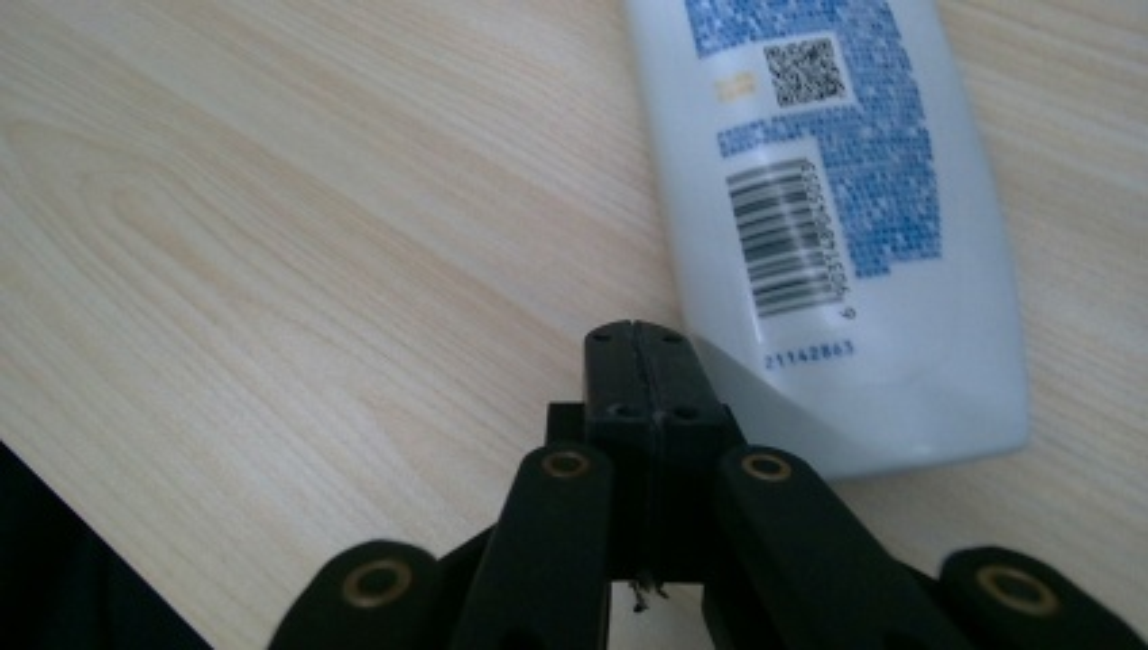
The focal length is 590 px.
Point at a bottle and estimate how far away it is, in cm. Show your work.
Pixel: (843, 261)
Opposite edges: (674, 252), (994, 194)
Apparent size = sqrt((994 - 674)**2 + (252 - 194)**2) = 325 px
Actual size ~ 5.7 cm
Depth = focal length * actual size / apparent size = 590 * 5.7 / 325 = 10.3 cm
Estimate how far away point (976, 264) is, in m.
0.100
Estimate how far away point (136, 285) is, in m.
0.162
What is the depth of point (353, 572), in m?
0.056
